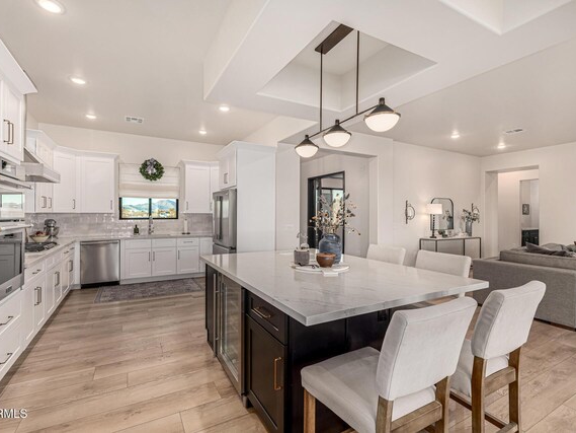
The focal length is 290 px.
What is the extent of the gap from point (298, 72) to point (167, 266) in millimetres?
4224

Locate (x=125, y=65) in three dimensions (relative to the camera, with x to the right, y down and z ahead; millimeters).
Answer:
(-1774, -1638, 3139)

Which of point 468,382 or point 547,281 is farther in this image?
point 547,281

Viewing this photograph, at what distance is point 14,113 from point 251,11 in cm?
196

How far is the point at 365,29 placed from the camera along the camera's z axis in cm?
190

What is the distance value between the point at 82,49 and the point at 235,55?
182cm

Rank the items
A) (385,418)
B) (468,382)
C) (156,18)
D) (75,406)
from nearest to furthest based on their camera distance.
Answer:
(385,418) < (468,382) < (75,406) < (156,18)

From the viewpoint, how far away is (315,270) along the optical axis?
2.18 metres

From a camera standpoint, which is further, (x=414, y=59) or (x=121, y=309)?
(x=121, y=309)

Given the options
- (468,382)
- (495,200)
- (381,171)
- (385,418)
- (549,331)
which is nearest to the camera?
(385,418)

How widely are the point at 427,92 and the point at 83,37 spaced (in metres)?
3.26

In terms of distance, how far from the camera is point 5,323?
210 cm

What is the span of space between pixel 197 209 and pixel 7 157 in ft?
13.0

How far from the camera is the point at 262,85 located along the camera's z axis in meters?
2.62

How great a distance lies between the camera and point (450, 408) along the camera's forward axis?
6.67ft

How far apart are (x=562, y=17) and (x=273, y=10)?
1673 millimetres

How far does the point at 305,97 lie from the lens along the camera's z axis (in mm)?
3234

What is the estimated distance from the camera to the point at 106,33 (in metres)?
2.60

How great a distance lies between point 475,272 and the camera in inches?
169

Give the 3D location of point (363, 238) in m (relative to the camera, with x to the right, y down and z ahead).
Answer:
(1.56, 0.46, 6.12)

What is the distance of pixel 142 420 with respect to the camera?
1.84 meters

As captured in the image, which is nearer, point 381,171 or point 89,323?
point 89,323

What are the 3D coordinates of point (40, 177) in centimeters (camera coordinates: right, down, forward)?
(-283, -44, 328)
